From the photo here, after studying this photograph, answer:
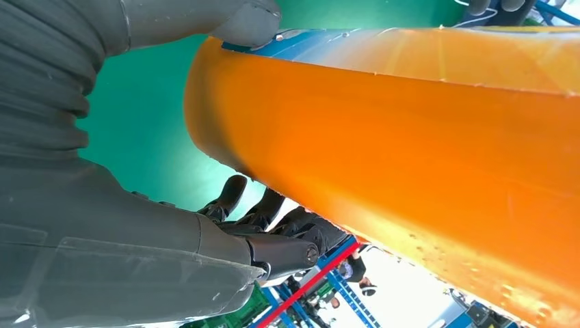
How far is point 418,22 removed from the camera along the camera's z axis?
1.833 ft

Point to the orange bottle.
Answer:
(410,137)

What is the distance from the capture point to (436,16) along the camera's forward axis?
0.58 m
